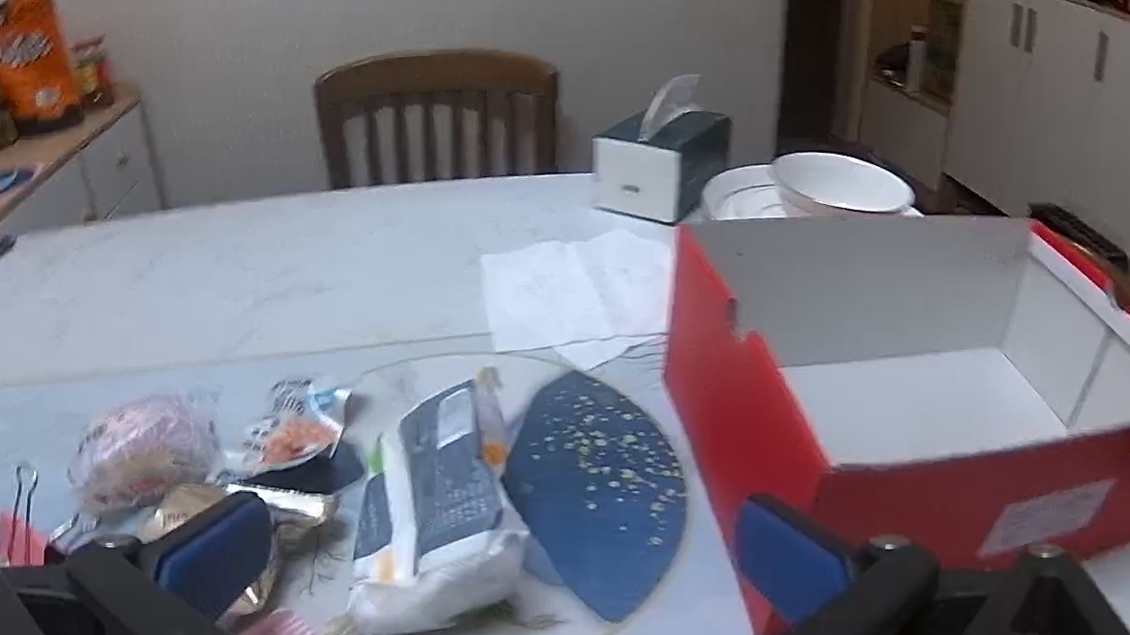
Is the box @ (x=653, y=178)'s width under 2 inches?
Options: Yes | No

No

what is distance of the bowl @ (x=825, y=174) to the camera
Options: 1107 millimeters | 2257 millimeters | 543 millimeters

543 millimeters

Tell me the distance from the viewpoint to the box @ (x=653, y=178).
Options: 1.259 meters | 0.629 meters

0.629 meters

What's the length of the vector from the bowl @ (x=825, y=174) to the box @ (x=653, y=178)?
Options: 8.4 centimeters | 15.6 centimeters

15.6 centimeters

